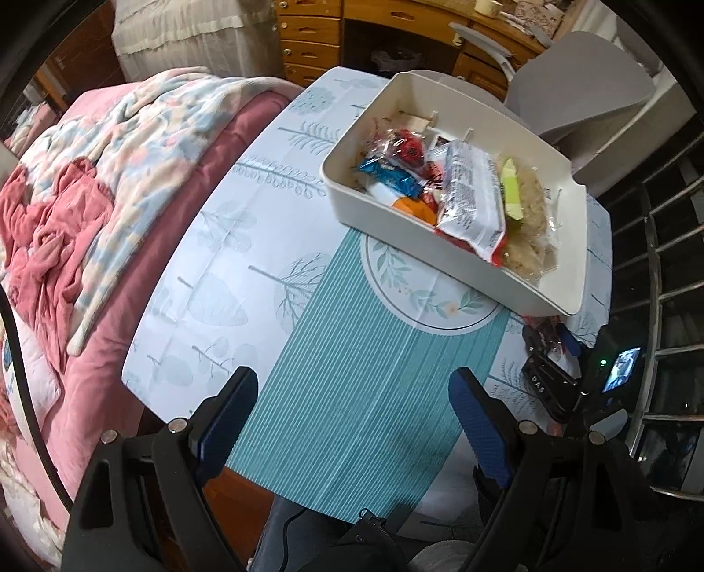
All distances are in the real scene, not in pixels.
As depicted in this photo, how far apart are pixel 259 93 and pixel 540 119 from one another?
71.4cm

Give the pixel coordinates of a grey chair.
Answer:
(580,83)

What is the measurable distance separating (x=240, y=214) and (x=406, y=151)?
222mm

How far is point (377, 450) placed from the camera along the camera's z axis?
27.4 cm

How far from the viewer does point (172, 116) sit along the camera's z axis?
50.5 cm

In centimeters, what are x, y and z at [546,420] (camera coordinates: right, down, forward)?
(27.9, 17.3, 28.2)

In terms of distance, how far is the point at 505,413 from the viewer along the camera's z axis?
0.079m

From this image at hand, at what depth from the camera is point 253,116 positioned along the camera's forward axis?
527 millimetres

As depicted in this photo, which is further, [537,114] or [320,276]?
[537,114]

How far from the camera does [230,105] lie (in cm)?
47.5

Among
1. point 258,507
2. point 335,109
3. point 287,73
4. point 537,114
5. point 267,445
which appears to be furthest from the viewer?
point 287,73

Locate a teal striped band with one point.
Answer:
[374,387]

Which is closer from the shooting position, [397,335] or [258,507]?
[397,335]

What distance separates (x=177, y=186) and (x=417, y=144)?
1.639 ft

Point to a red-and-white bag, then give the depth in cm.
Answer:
(471, 203), 19.6 cm

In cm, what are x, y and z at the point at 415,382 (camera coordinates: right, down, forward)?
(7.3, 9.4, 29.1)

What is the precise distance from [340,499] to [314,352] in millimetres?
185

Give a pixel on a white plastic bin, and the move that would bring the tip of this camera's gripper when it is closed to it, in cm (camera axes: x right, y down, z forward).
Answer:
(378, 216), offset (2.8, -11.6, 12.8)

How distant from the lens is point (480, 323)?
0.306 m

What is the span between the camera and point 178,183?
466 mm

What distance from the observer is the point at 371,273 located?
1.030ft
